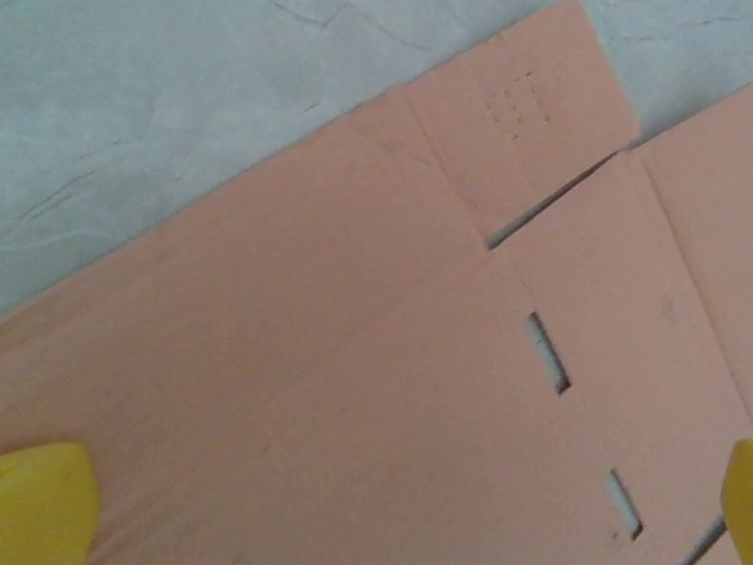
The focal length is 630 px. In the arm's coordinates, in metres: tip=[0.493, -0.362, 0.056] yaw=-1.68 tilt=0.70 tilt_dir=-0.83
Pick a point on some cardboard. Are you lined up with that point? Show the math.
Cardboard: at (301, 380)
Going straight down, the gripper lands at: (337, 434)
Error right in the image ≈ -0.007 m
Error up in the image ≈ 0.010 m
Image right, in the arm's axes = (cos(yaw), sin(yaw)) = (cos(-1.68), sin(-1.68)) = (-0.109, -0.994)
Image up, in the arm's axes = (-sin(yaw), cos(yaw)) = (0.994, -0.109)
Move = error right × image right + error up × image up = -0.007 × (-0.109, -0.994) + 0.010 × (0.994, -0.109) = (0.011, 0.006) m
New position = tip + move = (0.493, -0.362) + (0.011, 0.006) = (0.504, -0.356) m
Length of the move = √(0.011² + 0.006²) = 0.013 m
Lined up (within 0.02 m)? 0.013 < 0.02, so yes
